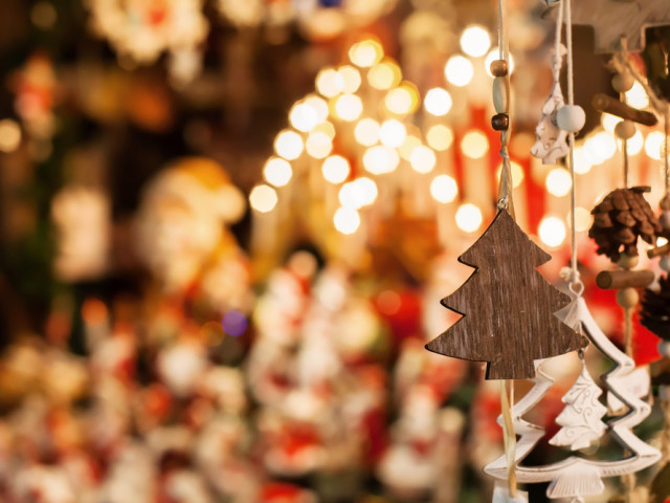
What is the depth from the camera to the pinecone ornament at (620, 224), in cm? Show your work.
Opposite edges: (616, 188), (616, 262)
True size parallel to the image plane ≈ 3.9 cm
Apparent size = 262 − 188 = 74 px
Focal length ≈ 1780 px
Depth = focal length × true size ÷ apparent size = 1780 × 3.9 ÷ 74 = 93.8 cm
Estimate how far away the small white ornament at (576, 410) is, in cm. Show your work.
Opposite edges: (584, 361), (555, 446)
True size parallel to the image plane ≈ 4.7 cm
Apparent size = √((584 − 555)² + (446 − 361)²) = 90 px
Depth = focal length × true size ÷ apparent size = 1780 × 4.7 ÷ 90 = 93.0 cm
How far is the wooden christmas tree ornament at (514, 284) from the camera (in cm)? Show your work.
Opposite edges: (479, 238), (584, 348)
True size parallel to the image plane ≈ 7.6 cm
Apparent size = √((584 − 479)² + (348 − 238)²) = 152 px
Depth = focal length × true size ÷ apparent size = 1780 × 7.6 ÷ 152 = 89.0 cm
